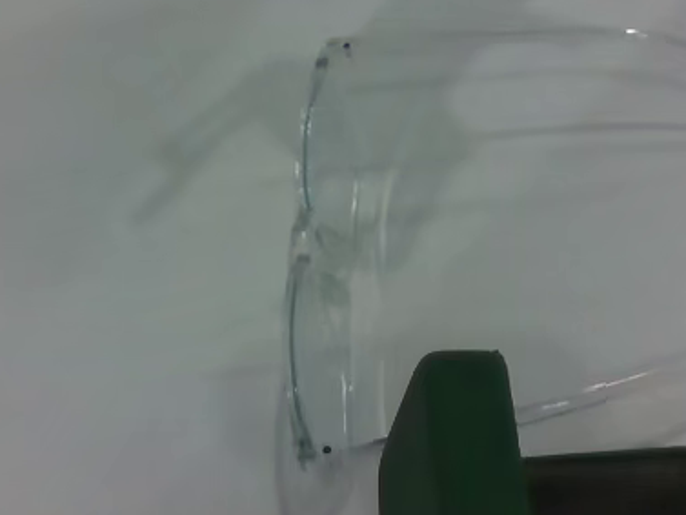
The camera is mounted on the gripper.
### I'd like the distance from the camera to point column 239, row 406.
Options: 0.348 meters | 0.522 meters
0.348 meters

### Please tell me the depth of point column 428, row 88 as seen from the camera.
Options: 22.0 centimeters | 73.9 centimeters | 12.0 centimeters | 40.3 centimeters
40.3 centimeters

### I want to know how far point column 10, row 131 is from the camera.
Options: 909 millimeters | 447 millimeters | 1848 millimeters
447 millimeters

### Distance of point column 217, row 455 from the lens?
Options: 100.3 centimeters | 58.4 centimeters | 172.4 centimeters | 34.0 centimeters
34.0 centimeters

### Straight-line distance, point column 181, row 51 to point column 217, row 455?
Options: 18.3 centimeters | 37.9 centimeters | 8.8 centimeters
18.3 centimeters

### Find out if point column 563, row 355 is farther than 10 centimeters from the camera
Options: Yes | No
Yes

